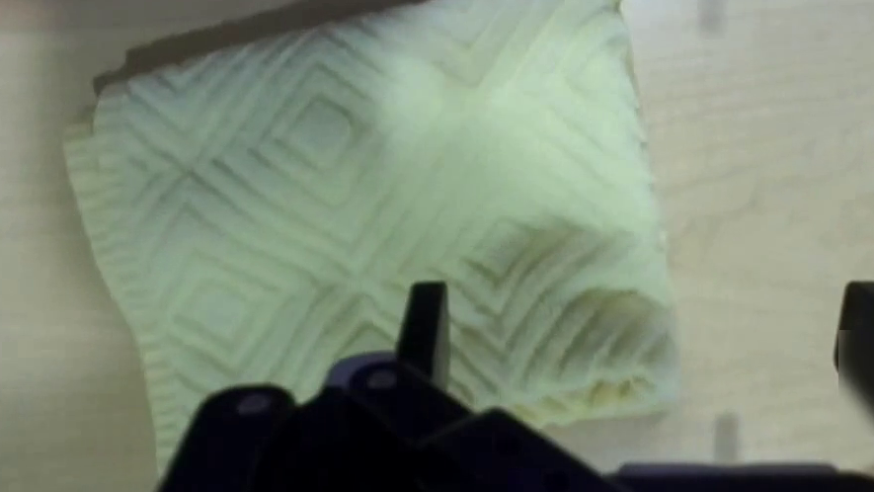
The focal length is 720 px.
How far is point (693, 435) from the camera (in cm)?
29.2
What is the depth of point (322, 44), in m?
0.266
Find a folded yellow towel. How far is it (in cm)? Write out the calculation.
Pixel: (379, 180)
Endpoints: (100, 271), (653, 182)
Size in the image = √((653 − 100)² + (271 − 182)²) = 560 px
Physical size ≈ 21.2 cm
Distance from the camera = focal length × physical size ÷ size in the image = 720 × 21.2 ÷ 560 = 27.3 cm
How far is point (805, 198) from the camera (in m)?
0.284
